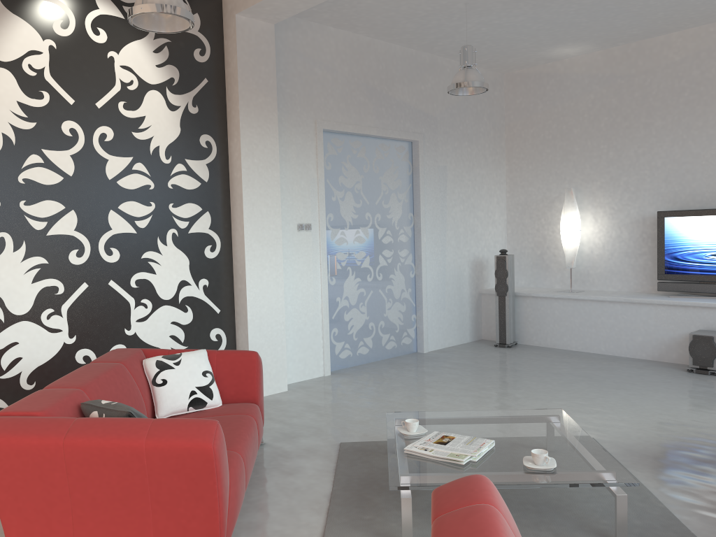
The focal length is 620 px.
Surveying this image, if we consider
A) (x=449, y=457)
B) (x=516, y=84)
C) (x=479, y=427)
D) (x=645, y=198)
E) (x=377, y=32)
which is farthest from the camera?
(x=516, y=84)

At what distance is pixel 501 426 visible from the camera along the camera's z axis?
3.55 m

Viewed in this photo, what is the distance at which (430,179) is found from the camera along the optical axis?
731 centimetres

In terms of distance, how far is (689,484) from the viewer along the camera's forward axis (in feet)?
11.1

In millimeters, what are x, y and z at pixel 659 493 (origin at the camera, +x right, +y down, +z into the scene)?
(1598, 1191, 3285)

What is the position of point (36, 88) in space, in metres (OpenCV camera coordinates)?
(-2.27, -1.27, 4.38)

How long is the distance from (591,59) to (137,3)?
5684 millimetres

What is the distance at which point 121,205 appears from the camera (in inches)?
189

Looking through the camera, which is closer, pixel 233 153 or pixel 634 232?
pixel 233 153

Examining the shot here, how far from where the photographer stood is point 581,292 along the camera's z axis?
7315 millimetres

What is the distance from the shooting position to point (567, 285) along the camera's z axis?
7821mm

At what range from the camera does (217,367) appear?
3.93 meters

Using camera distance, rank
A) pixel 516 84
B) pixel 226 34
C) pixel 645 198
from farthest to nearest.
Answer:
pixel 516 84 → pixel 645 198 → pixel 226 34

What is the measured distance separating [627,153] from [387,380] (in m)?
3.90

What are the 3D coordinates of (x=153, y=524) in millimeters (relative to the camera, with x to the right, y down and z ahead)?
(-806, 1007, 2444)

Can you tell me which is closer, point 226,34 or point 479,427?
point 479,427

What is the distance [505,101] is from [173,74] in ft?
15.8

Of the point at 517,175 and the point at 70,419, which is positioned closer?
the point at 70,419

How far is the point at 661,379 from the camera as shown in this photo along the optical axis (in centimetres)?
571

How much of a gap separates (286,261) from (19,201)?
2.34m

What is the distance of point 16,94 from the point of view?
429 cm

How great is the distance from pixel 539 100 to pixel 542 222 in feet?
5.11

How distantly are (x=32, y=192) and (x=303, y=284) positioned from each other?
253 cm
